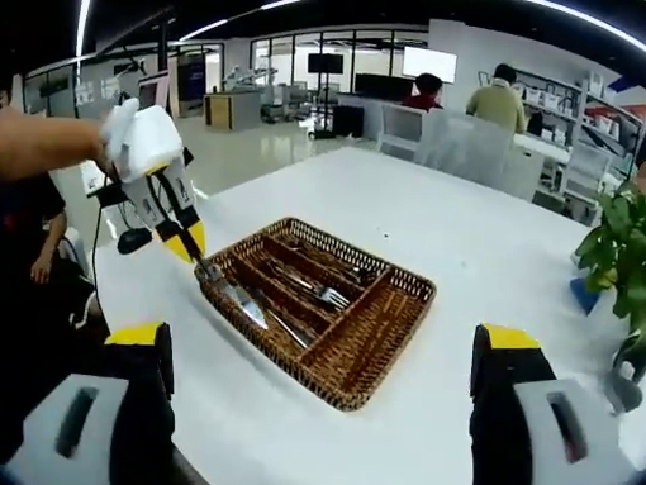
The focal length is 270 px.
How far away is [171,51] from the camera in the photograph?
4.512 m

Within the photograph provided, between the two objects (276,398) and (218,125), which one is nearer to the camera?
(276,398)

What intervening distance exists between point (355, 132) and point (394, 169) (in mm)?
3877

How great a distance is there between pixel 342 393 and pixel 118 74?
7.149m

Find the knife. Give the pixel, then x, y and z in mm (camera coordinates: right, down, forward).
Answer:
(242, 304), at (-82, 65, 262)

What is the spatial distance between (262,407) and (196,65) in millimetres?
6994

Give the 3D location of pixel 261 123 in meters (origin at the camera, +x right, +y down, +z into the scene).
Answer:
(-1.314, -2.507, 5.165)

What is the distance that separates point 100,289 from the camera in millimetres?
412

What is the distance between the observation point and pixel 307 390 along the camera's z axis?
323mm

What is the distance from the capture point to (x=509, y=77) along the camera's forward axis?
153.6 centimetres

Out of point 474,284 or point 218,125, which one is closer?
point 474,284

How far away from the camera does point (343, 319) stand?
0.378 metres

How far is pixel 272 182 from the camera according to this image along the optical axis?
86.3 cm

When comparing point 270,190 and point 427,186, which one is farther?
point 427,186

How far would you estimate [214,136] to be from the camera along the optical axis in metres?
4.505

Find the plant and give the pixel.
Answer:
(645, 264)

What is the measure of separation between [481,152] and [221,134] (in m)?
4.800

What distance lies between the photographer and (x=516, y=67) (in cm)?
325.1

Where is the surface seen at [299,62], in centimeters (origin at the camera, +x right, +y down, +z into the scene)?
(-56.7, -432.7, 539.0)
